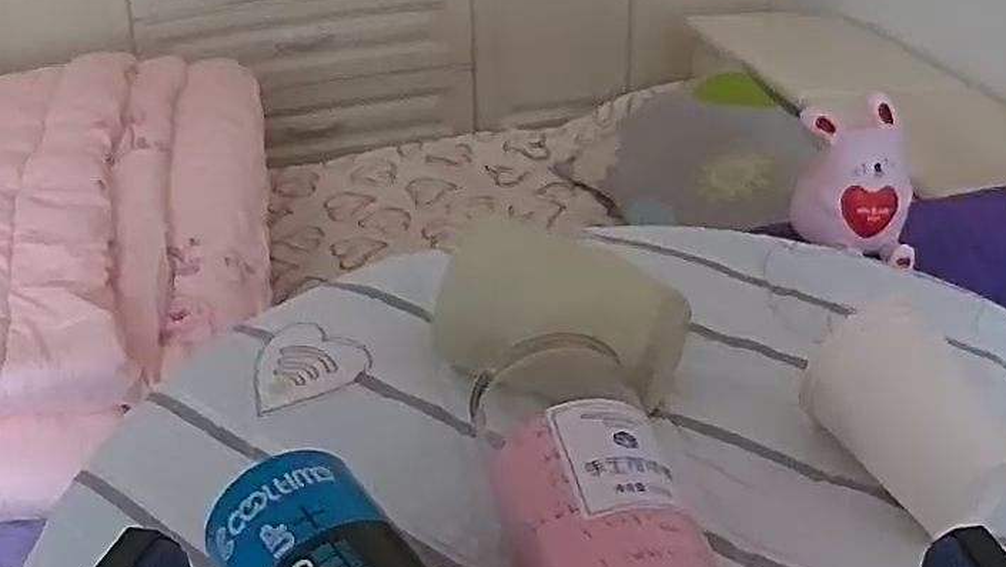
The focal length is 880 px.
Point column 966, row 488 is 0.038 m above the table.
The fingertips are 0.171 m off the table.
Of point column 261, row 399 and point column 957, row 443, point column 957, row 443 is higher.
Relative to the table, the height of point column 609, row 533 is 0.058 m.
